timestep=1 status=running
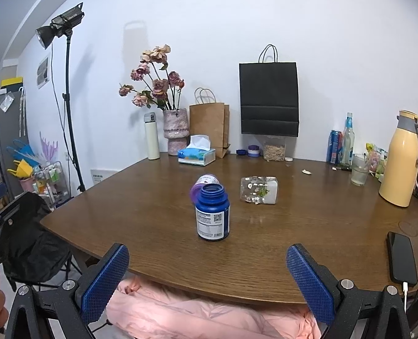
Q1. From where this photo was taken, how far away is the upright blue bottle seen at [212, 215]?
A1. 31.7cm

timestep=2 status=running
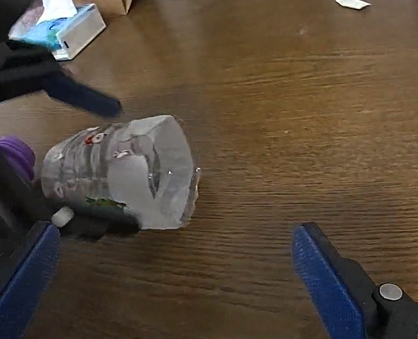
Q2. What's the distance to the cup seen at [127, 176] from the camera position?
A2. 17.4cm

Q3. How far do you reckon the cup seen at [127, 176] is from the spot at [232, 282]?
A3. 8.2cm

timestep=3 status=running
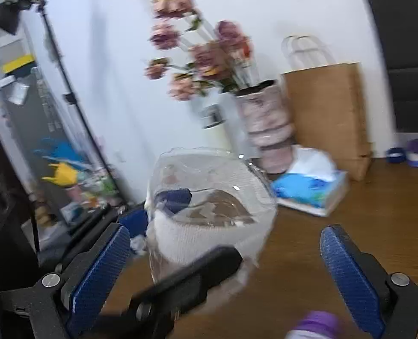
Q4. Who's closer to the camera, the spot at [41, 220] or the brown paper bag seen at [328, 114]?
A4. The brown paper bag seen at [328, 114]

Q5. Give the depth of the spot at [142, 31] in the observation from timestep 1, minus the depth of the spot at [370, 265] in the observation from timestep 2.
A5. 72.7cm

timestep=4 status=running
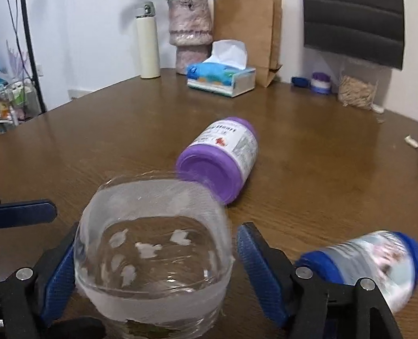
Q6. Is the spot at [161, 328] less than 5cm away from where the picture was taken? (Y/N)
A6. N

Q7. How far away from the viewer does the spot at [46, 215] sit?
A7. 14.4cm

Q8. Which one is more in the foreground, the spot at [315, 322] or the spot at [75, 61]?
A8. The spot at [315, 322]

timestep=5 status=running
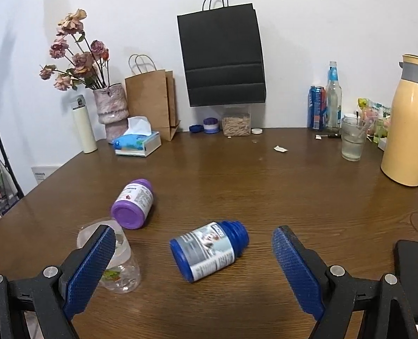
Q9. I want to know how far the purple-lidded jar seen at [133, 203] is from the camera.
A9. 34.4cm

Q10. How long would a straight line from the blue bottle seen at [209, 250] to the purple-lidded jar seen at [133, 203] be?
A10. 16.5cm

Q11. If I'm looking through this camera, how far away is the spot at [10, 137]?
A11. 104.3cm

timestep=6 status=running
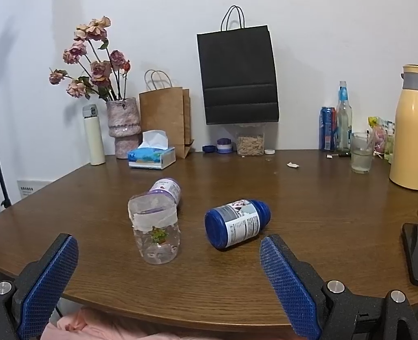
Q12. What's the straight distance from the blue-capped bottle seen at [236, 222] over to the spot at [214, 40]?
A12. 65.0cm

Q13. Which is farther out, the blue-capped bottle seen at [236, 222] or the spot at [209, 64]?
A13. The spot at [209, 64]

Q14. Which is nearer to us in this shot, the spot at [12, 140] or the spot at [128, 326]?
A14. The spot at [128, 326]

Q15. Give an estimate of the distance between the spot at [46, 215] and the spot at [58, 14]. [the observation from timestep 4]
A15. 134.0cm

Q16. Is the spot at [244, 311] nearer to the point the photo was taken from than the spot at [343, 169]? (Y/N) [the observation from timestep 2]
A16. Y

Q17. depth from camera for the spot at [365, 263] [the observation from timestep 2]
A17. 16.0cm

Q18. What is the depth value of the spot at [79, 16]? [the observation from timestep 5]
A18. 43.7cm

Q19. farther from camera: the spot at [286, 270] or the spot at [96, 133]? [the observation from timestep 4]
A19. The spot at [96, 133]

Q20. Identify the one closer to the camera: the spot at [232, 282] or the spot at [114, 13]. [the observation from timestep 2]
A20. The spot at [232, 282]

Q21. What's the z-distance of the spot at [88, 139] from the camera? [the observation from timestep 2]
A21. 19.6cm

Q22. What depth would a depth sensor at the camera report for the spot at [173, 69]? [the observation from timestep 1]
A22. 92.2cm

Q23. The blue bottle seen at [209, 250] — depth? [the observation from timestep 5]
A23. 24.8cm

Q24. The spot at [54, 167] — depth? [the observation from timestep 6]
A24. 116.0cm

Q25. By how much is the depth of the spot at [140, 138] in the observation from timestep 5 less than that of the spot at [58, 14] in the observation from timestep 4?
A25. 25.7cm

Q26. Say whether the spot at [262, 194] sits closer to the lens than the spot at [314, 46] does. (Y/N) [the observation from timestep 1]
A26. Y

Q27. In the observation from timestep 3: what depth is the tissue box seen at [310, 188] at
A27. 49.3cm

